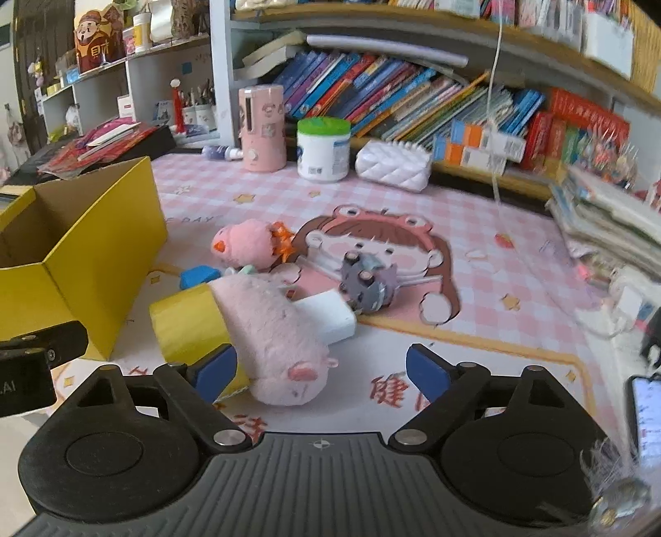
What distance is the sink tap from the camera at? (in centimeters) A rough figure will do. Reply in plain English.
I can't tell, because I don't see any sink tap.
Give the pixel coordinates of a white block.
(326, 316)
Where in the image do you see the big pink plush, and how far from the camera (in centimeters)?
(273, 335), 19 centimeters
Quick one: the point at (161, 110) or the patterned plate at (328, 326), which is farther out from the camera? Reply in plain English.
I don't see any patterned plate in this image.
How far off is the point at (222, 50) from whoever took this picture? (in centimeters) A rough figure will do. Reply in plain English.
The point at (222, 50) sits 50 centimeters from the camera.
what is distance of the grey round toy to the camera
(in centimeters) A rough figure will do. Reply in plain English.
From where the picture was taken, the grey round toy is about 27 centimeters away.
